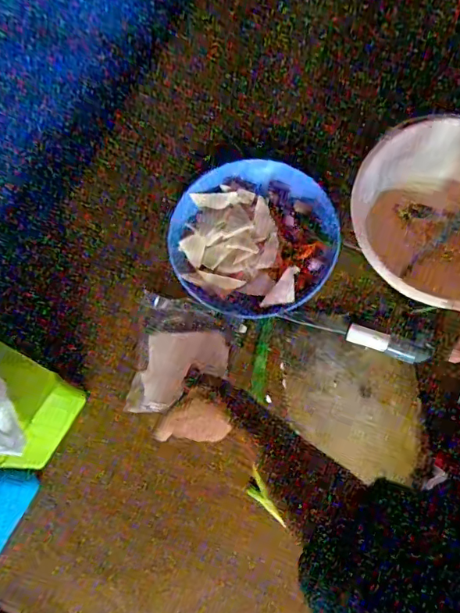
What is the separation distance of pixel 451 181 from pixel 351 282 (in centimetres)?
19.8

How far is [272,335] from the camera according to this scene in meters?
0.64

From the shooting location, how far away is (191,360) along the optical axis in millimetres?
662

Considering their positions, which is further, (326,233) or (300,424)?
(326,233)

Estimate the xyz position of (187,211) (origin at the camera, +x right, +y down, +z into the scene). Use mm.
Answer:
(-55, -126, 716)

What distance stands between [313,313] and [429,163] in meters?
0.26

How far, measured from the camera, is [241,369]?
634 mm

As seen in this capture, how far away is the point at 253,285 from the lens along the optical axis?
66.9cm

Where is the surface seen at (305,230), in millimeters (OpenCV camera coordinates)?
(104, -100, 689)

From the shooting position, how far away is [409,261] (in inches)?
26.94

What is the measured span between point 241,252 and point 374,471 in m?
0.33

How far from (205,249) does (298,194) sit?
15.1 cm

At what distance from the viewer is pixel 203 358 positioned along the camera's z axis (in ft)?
2.16

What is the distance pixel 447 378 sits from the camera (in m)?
0.59

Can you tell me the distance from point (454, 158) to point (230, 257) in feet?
1.04

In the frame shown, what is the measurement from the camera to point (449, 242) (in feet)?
2.19

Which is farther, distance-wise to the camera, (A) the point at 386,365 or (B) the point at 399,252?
(B) the point at 399,252

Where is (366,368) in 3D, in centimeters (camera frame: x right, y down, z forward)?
(17.5, 8.0, 62.0)

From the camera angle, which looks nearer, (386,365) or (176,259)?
(386,365)

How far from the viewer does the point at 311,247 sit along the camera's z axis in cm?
67.6

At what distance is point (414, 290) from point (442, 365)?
10.4 cm
